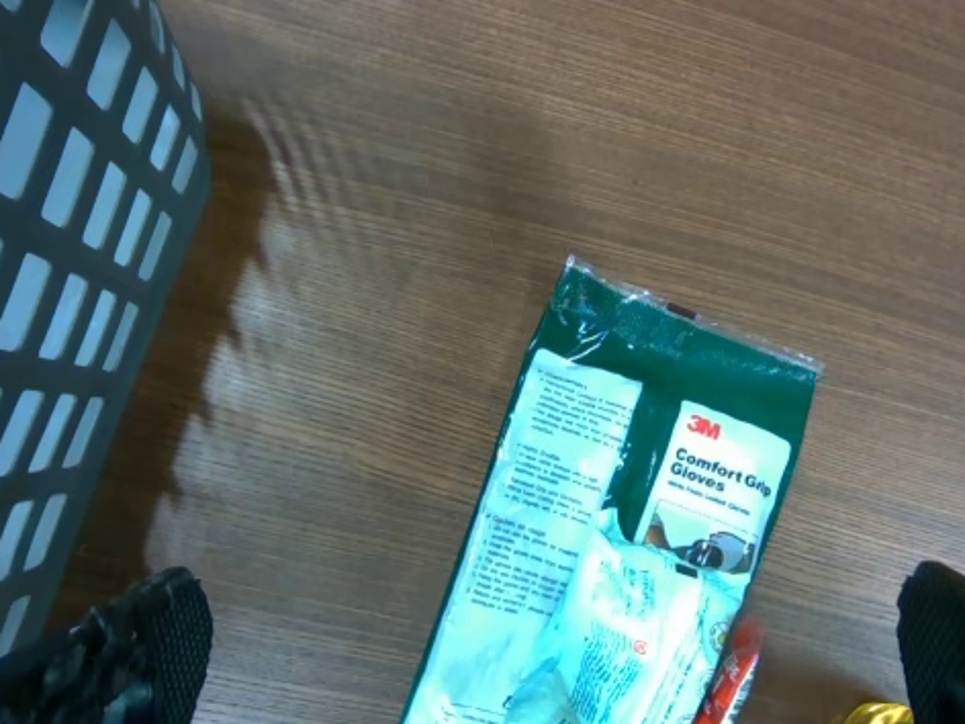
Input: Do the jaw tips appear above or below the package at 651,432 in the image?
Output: The jaw tips appear below the package at 651,432 in the image.
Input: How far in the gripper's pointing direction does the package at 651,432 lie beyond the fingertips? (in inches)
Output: 7.3 inches.
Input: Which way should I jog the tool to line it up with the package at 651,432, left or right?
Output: Right for the package at 651,432.
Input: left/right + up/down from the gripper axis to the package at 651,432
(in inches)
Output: The gripper should go 1.7 inches to the right and 3.4 inches down.
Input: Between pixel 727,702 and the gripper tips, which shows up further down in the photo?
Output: In the photo, pixel 727,702 appears further down.
